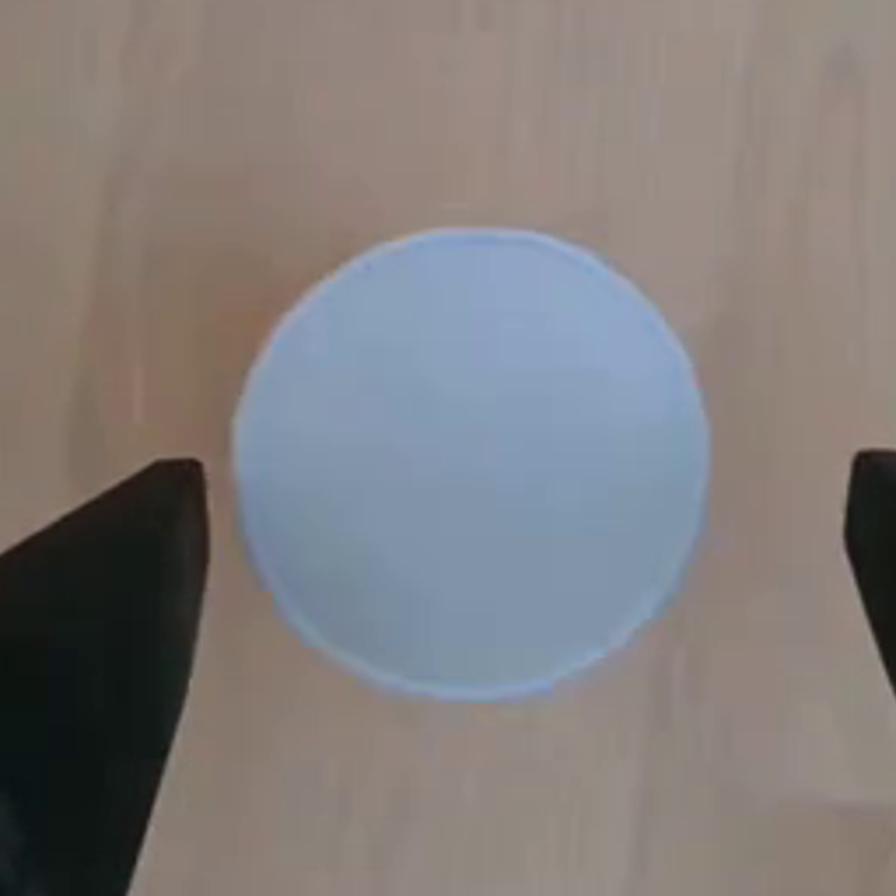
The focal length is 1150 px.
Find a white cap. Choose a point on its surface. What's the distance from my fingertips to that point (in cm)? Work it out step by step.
Where the fingertips would meet: at (551, 512), depth ≈ 10.9 cm
White cap: at (470, 456), depth ≈ 10.7 cm
Ahead = object depth - fingertip depth = 10.7 - 10.9 = -0.2 cm
Right of the fingertips ≈ -0.8 cm
Down from the fingertips ≈ -0.6 cm
Distance = √(ahead² + right² + down²) = √((-0.2)² + (-0.8)² + (-0.6)²) = 1.0 cm
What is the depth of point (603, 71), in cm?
17.5
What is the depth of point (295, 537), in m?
0.106
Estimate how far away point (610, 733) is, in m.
0.177
